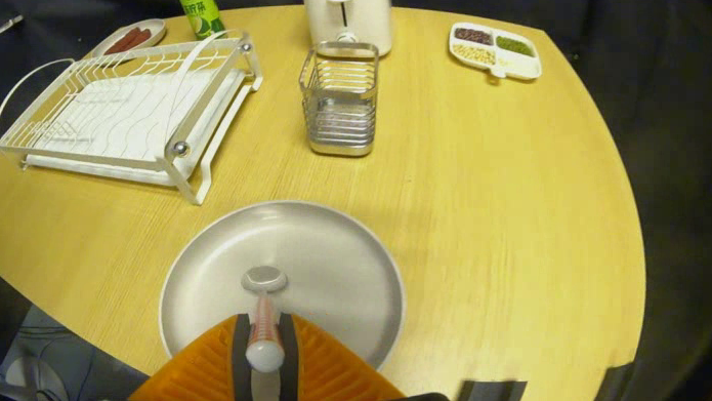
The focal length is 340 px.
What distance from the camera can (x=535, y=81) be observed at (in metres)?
0.438

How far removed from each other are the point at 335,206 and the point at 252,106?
0.692 ft

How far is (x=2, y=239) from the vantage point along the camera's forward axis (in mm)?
282

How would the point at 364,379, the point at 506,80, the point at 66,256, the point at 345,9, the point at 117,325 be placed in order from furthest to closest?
the point at 506,80 > the point at 345,9 > the point at 66,256 > the point at 117,325 > the point at 364,379

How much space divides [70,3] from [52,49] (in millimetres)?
200

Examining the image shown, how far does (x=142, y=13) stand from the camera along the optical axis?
659mm

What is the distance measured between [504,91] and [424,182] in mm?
227

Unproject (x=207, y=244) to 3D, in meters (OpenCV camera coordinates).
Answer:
(-0.123, 0.044, 0.261)

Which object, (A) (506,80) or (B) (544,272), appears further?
(A) (506,80)

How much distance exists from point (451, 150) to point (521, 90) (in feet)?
0.637

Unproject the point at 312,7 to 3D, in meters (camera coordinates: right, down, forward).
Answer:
(-0.041, -0.302, 0.388)

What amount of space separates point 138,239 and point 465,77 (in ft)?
1.588

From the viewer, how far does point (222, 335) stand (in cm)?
11.6

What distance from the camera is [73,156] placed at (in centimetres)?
28.0

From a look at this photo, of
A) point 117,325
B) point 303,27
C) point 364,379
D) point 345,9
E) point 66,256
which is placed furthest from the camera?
point 303,27

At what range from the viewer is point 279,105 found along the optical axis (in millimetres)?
409

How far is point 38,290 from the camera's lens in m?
0.248

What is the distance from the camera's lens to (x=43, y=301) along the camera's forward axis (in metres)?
0.242

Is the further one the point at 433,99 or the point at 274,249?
the point at 433,99

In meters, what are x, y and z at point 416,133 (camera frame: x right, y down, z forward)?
(0.071, -0.084, 0.371)

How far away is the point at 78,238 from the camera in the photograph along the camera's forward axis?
0.292m

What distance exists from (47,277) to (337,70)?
451mm

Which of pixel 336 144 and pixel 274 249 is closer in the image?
pixel 274 249
